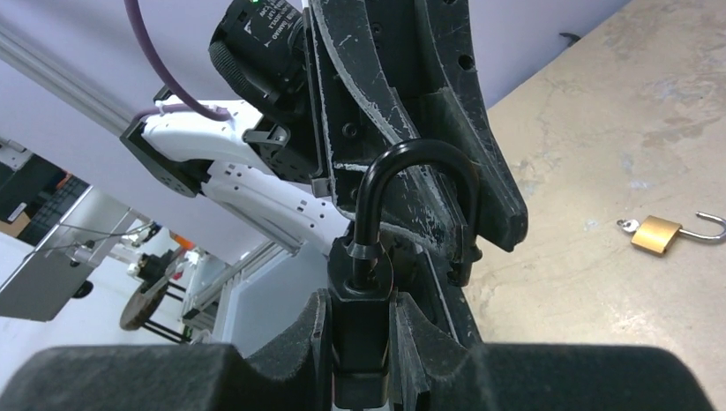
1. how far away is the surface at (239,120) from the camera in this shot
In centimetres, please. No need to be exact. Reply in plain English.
Seen from the camera, the surface at (239,120) lies at a depth of 36 centimetres.
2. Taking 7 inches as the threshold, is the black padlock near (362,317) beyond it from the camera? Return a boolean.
False
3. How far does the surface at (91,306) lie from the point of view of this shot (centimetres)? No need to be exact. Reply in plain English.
Along the camera's viewing axis, the surface at (91,306) is 250 centimetres out.
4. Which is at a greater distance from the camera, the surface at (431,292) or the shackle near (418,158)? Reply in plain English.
In this photo, of the surface at (431,292) and the shackle near (418,158), the more distant one is the surface at (431,292).
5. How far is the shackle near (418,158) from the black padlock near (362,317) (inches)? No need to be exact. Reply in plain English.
From the shackle near (418,158) to the black padlock near (362,317) it is 2 inches.
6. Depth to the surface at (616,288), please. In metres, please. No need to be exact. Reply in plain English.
The distance between the lens and the surface at (616,288) is 0.39 metres.
